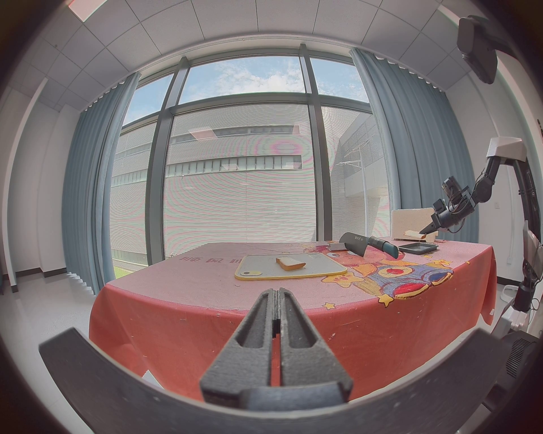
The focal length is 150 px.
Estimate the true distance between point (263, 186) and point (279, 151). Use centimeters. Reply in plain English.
Point (263, 186) and point (279, 151) are 32.6 cm apart.
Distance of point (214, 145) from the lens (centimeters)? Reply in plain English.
Looking through the camera, point (214, 145) is about 118.0 cm away.
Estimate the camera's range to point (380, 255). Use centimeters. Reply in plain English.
Point (380, 255) appears at a camera distance of 41.4 cm.
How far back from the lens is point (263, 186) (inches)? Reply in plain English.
Seen from the camera, point (263, 186) lies at a depth of 45.9 in.
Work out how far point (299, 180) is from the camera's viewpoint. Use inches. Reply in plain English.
Relative to the camera, point (299, 180) sits at a depth of 45.6 in.
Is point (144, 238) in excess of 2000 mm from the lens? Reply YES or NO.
NO
